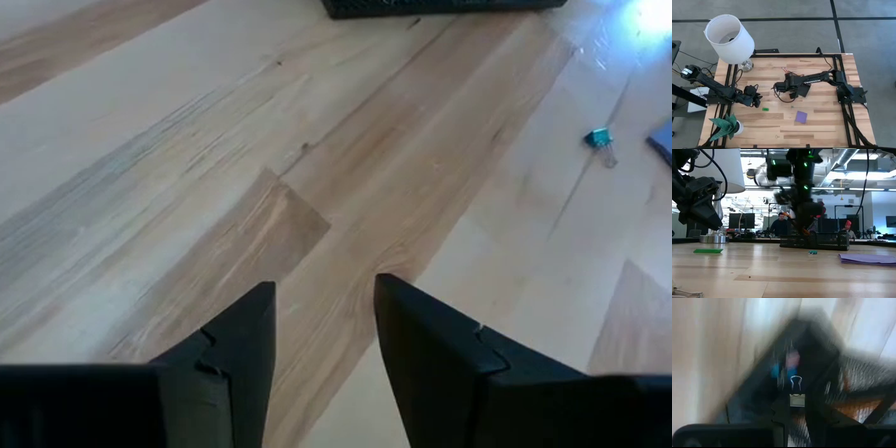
Q: Figure out whether the tiny teal clip @ (600, 137) lies left or right of the hand.
Options: right | left
A: right
Q: Would the tiny teal clip @ (600, 137) remain out ahead of the end effector after it moves 10cm forward?
Options: No | Yes
A: Yes
Q: For the hand to aim right at the tiny teal clip @ (600, 137), up or down according to its camera?
Options: up | down
A: up
